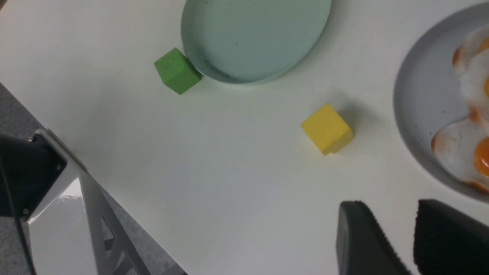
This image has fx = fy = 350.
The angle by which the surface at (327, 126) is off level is 2°.
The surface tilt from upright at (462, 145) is 87°.
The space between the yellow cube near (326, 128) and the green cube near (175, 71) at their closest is 15.4 centimeters.
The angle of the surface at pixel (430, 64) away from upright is 82°.
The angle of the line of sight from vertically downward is 27°.
